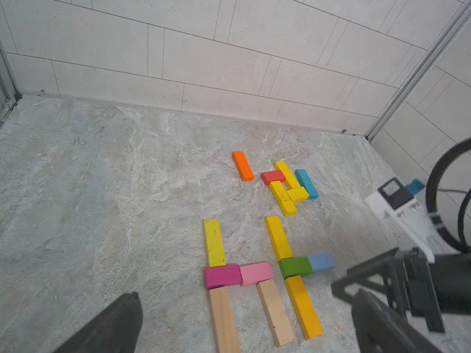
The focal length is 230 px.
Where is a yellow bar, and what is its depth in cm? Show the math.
Position in the image: (213, 229)
Edges: (212, 219), (217, 265)
Span in the image = sqrt((217 - 212)^2 + (265 - 219)^2) = 46 px
Real span: about 8.1 cm
Distance = focal length * real span / span in the image = 230 * 8.1 / 46 = 40.5 cm
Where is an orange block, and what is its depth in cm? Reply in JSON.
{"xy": [247, 175], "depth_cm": 54.8}
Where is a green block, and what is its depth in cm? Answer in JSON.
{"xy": [295, 266], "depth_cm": 42.8}
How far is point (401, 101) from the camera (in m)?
0.85
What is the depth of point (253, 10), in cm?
54.9
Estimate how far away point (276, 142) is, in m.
0.71
